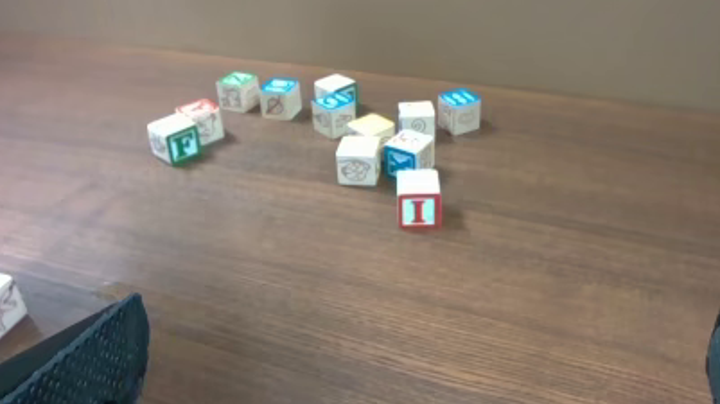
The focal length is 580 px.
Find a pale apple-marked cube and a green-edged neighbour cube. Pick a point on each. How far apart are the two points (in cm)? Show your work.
Pale apple-marked cube: pixel (360, 148), depth ≈ 45.8 cm
Green-edged neighbour cube: pixel (173, 131), depth ≈ 48.8 cm
Gap across the image ≈ 16.1 cm
Depth gap = 48.8 − 45.8 = 3.0 cm
Total distance = √(gap across the image² + depth gap²) = √(16.1² + 3.0²) = 16.4 cm
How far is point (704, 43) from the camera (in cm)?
56.1
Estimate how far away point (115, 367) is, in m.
0.085
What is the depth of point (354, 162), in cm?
45.4
